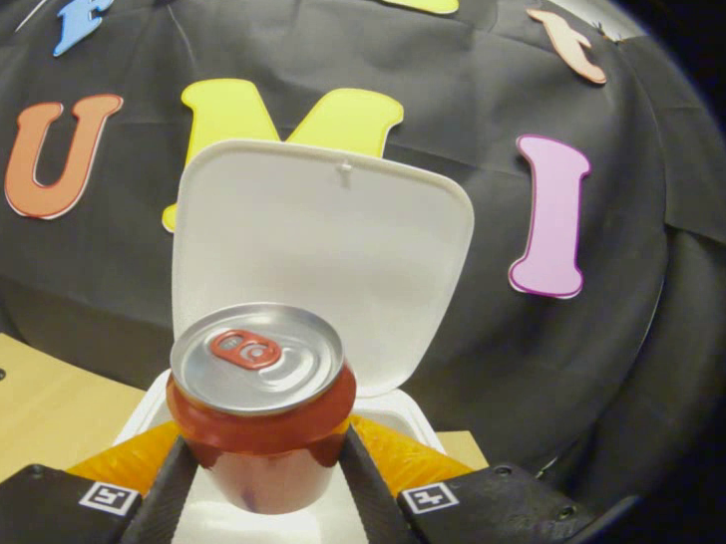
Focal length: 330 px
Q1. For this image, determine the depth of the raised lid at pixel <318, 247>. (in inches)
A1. 7.4

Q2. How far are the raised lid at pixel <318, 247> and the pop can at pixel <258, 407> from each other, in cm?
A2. 12.6

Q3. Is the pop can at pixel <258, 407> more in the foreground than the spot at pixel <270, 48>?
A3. yep

